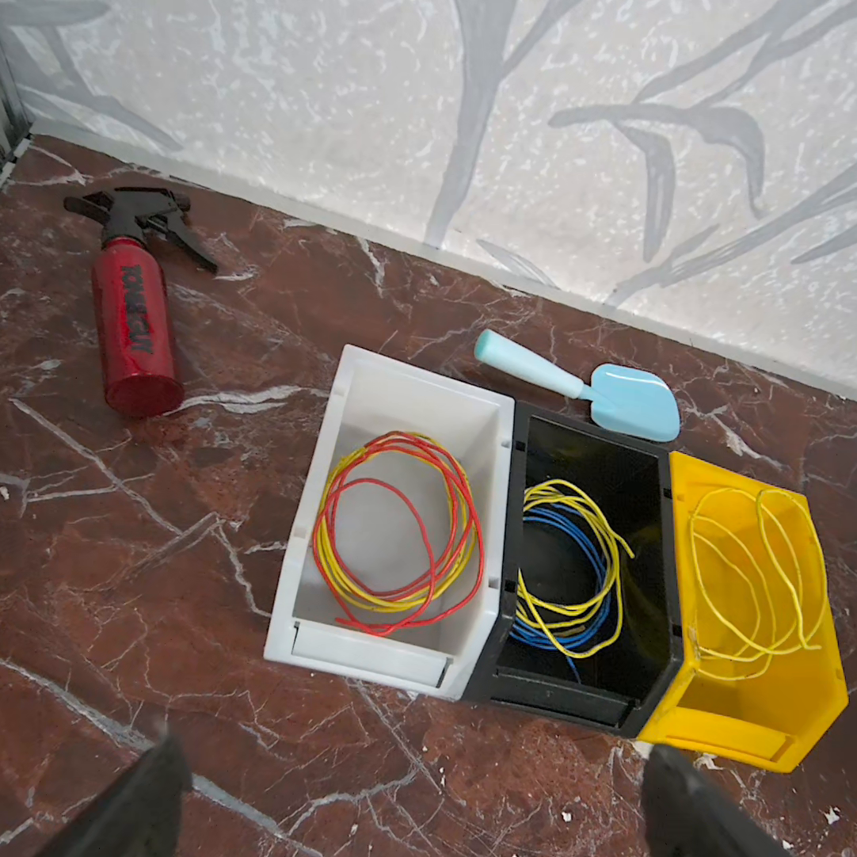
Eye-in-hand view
what depth is the yellow bin at (738, 724) at
[meters]
0.352
how far the black bin at (616, 466) from the white bin at (384, 394)
[meters]
0.178
Width of the white bin at (384, 394) please. [meters]
0.121
